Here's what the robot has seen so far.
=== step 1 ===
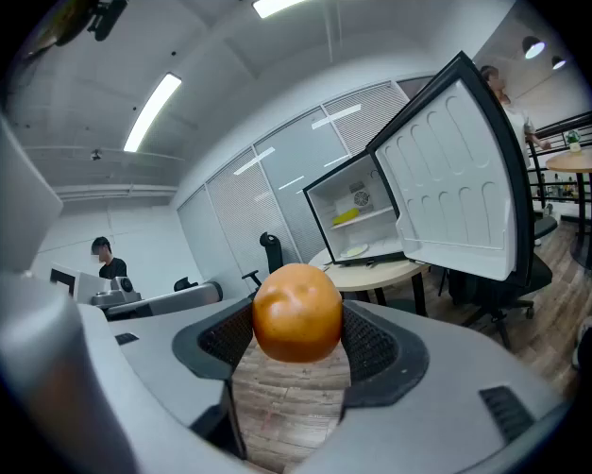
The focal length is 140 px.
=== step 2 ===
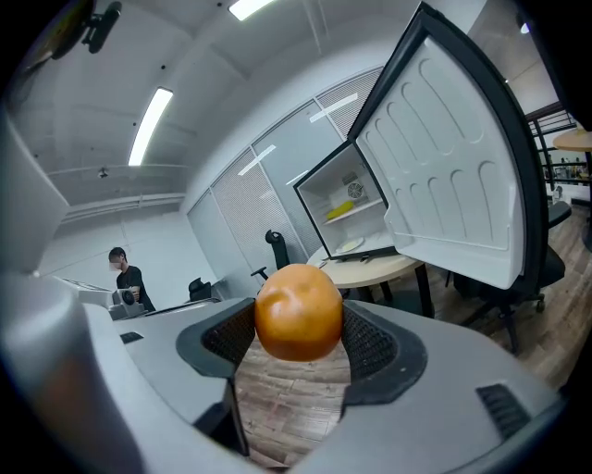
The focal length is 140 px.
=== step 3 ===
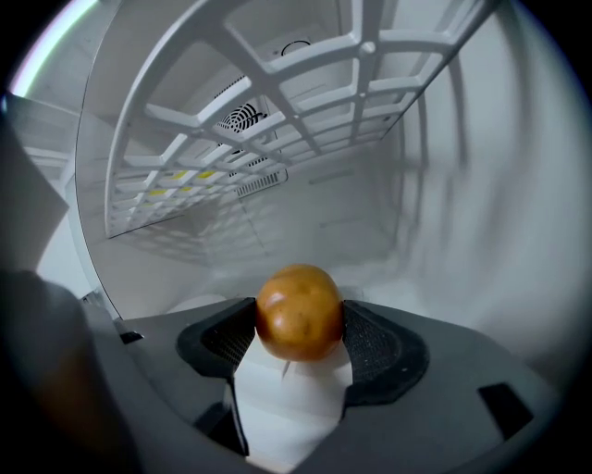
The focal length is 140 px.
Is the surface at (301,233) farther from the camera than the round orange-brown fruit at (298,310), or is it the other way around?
The surface at (301,233).

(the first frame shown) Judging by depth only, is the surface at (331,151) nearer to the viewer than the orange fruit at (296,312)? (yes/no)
No.

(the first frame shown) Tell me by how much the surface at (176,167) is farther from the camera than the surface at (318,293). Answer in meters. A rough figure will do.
~2.2 m.

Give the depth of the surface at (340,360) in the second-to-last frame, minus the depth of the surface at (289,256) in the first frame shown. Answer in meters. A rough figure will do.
-1.2 m.

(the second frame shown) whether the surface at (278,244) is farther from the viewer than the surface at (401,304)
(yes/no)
Yes.

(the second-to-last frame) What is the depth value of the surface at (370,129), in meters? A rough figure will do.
~0.3 m.

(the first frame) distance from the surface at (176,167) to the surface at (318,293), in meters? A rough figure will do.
~3.7 m.

